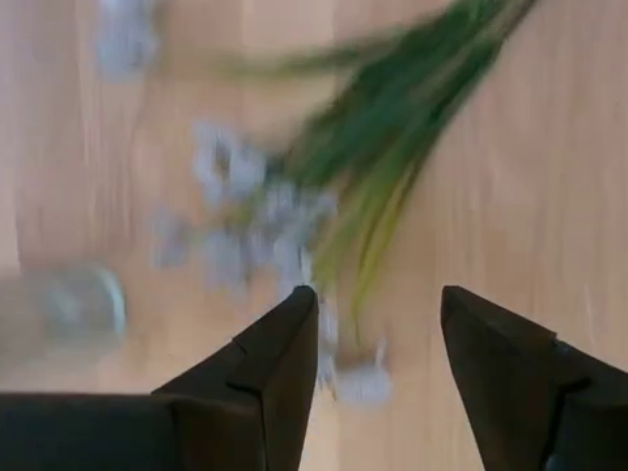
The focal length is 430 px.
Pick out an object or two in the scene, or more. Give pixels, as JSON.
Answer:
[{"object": "clear vase", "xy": [32, 308]}]

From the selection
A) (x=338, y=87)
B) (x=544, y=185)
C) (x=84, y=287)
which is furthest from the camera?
(x=84, y=287)

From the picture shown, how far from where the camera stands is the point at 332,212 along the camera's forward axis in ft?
0.676

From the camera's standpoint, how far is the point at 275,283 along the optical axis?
216 mm

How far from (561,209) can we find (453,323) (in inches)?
4.55

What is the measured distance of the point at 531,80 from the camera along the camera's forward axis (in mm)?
180

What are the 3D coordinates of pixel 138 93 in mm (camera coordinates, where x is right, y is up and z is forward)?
(-91, 74, 228)

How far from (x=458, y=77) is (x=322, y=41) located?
0.066m

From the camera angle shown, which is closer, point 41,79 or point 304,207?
point 304,207

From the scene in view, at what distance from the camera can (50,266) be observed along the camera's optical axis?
0.818ft

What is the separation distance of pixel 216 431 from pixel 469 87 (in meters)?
0.185

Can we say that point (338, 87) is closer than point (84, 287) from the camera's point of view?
Yes

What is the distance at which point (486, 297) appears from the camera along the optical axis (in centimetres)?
19.1

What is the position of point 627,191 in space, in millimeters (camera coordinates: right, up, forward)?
(135, 19, 173)

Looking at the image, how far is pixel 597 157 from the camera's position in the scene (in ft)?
0.574

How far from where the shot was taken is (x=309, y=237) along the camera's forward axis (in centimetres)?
21.0

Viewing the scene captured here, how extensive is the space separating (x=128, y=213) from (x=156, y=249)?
2.5 cm

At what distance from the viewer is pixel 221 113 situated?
0.712 feet
